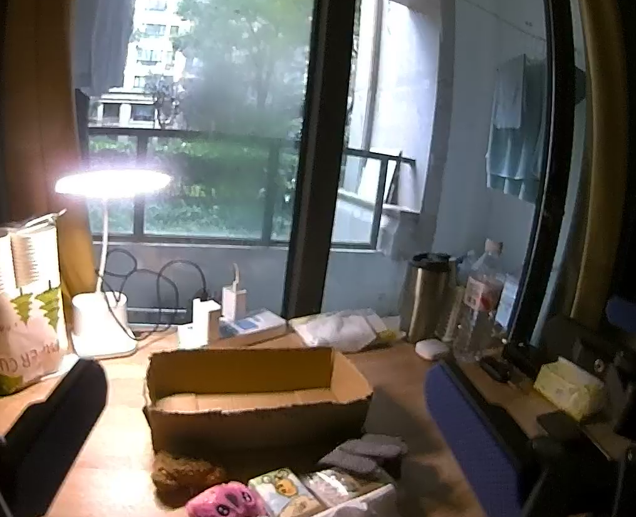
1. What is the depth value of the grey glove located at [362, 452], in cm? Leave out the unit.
37.1
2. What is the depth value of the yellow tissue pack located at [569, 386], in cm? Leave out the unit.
51.4
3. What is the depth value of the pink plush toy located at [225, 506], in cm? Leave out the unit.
28.2
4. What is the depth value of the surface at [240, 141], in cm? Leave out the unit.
74.7
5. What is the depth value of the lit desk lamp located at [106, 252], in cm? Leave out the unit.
54.3
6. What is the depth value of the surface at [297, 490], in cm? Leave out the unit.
32.7
